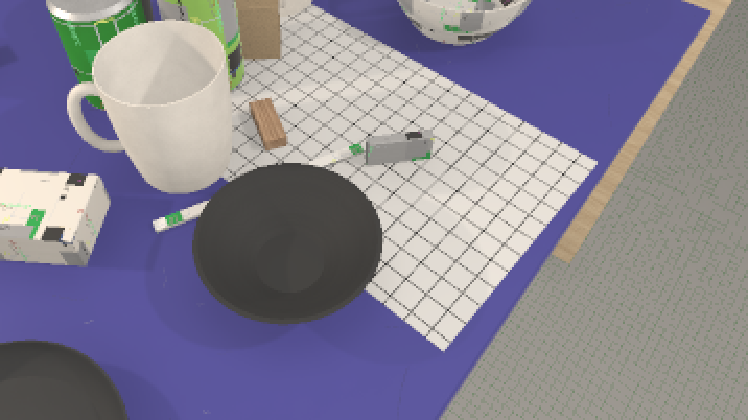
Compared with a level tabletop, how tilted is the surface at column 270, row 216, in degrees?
about 41°
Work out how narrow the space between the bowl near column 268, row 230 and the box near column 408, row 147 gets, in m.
about 0.049 m
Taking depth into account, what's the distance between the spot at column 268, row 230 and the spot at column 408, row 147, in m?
about 0.138 m
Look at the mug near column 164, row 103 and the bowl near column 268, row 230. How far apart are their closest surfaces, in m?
about 0.030 m
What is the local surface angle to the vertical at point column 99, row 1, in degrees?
about 88°
